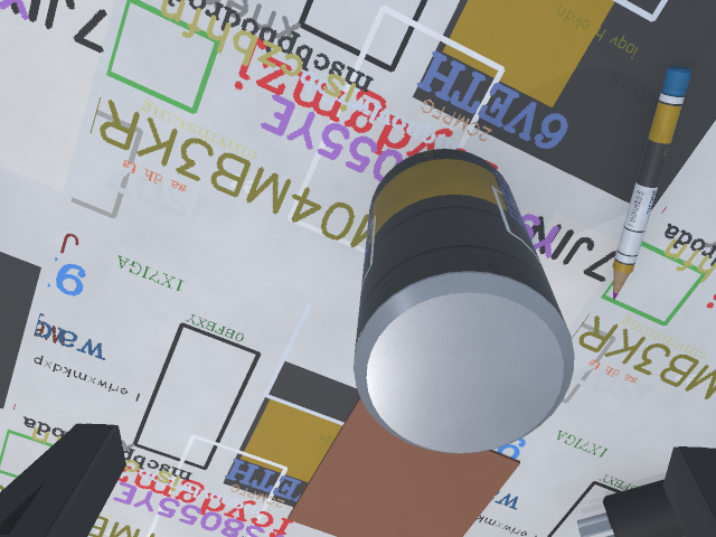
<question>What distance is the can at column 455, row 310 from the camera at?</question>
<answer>Depth: 18.6 cm.</answer>
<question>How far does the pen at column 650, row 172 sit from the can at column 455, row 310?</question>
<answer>14.5 cm</answer>
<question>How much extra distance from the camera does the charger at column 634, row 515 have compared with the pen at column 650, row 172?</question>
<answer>Roughly 7.4 cm.</answer>
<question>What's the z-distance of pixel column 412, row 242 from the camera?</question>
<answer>That's 21.2 cm.</answer>
